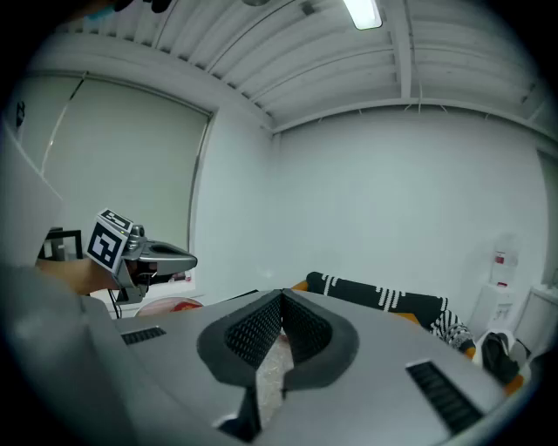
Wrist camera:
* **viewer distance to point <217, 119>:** 1.2m.
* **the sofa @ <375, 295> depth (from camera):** 1.0m.
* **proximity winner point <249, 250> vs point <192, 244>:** Point <192, 244>.
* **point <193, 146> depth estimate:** 1.2m.
